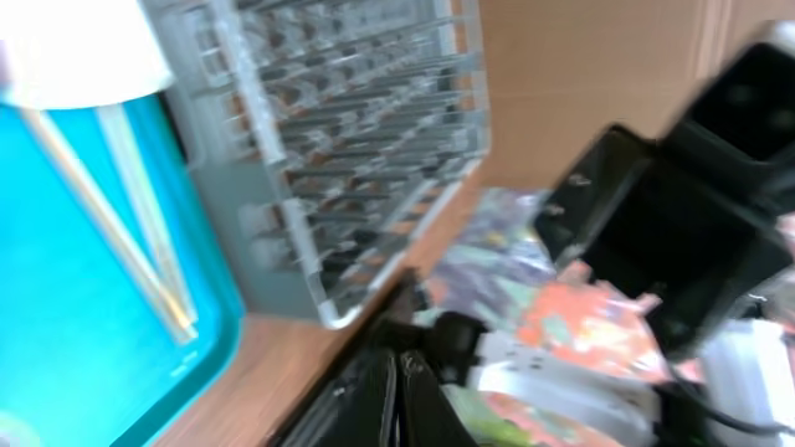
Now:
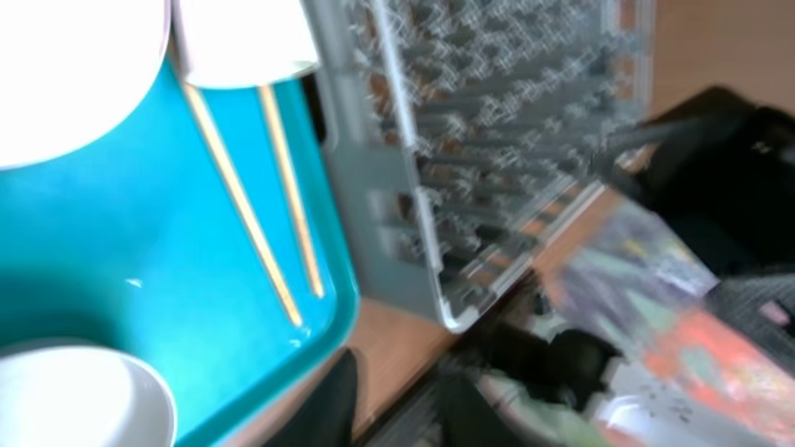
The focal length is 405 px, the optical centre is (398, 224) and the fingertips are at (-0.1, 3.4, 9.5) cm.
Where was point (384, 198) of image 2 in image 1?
[256, 212]
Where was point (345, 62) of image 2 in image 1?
[203, 86]
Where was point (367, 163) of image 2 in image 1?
[235, 179]
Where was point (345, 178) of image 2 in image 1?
[216, 196]
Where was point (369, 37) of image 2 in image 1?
[225, 62]
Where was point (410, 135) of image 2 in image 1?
[275, 150]
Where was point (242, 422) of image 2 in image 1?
out of view
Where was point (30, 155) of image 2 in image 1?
out of view
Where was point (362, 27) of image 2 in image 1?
[216, 53]
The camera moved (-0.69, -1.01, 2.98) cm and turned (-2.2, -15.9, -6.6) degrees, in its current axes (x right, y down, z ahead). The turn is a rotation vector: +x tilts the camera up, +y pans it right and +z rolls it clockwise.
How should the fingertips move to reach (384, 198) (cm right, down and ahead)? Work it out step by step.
Match in image 1: (256, 212)
Lens distortion: small, but there's too little parallax to triangulate reliably
Depth by eye: about 30.3 cm
Right of the camera = (x - centre x) * depth / focal length = (384 - 398) * 30.3 / 405 = -1.0 cm
Down from the camera = (y - centre y) * depth / focal length = (198 - 224) * 30.3 / 405 = -1.9 cm
Offset = (right, down, depth) - fingertips = (-1.0, -1.9, 30.3) - (-0.1, 3.4, 9.5) = (-0.9, -5.3, 20.8) cm
Between the fingers? no
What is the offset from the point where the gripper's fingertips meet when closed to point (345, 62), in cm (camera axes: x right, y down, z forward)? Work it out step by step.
Match in image 1: (203, 86)
Lens distortion: small
Corrected for the turn = (203, 86) rotated by (2.2, 15.9, 6.6) degrees = (342, 67)
Disparity in y = 67 - 62 = 5 px, too small to triangulate
Depth by eye: about 26.4 cm
Right of the camera = (x - centre x) * depth / focal length = (345 - 398) * 26.4 / 405 = -3.5 cm
Down from the camera = (y - centre y) * depth / focal length = (62 - 224) * 26.4 / 405 = -10.6 cm
Offset = (right, down, depth) - fingertips = (-3.5, -10.6, 26.4) - (-0.1, 3.4, 9.5) = (-3.4, -14.0, 16.9) cm
Between the fingers? no
